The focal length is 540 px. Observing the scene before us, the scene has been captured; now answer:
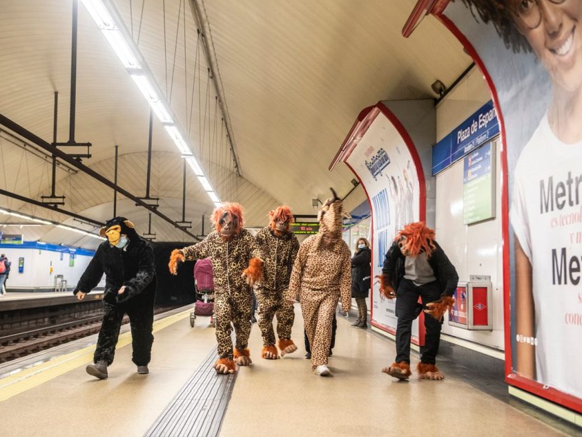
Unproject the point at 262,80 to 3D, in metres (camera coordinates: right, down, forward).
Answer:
(-0.60, -2.83, 11.03)

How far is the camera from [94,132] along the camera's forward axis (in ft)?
66.0

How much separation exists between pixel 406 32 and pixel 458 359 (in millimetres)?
3374

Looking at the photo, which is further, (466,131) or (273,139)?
(273,139)

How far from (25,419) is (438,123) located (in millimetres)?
5670

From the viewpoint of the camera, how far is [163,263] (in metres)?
31.0

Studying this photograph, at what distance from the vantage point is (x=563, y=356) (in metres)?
3.30

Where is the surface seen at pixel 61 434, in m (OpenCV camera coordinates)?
(-1.22, 1.15, 2.82)

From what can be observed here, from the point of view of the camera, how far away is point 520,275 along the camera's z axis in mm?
3840

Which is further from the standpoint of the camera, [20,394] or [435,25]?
[435,25]

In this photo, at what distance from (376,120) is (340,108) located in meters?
2.11

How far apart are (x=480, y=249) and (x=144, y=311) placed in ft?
10.8

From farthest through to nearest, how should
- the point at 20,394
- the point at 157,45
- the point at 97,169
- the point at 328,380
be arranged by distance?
the point at 97,169 > the point at 157,45 > the point at 328,380 > the point at 20,394

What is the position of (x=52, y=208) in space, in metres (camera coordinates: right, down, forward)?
(-7.58, -0.32, 16.89)

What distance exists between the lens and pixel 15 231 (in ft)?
94.2

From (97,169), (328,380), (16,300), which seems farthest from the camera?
(97,169)

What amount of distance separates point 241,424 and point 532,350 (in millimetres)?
2036

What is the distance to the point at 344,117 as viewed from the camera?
9.55 m

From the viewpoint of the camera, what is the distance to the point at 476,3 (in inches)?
142

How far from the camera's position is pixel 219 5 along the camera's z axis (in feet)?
29.9

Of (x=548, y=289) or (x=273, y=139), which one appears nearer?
(x=548, y=289)

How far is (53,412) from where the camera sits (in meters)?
3.32

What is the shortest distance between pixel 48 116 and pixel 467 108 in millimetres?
15922
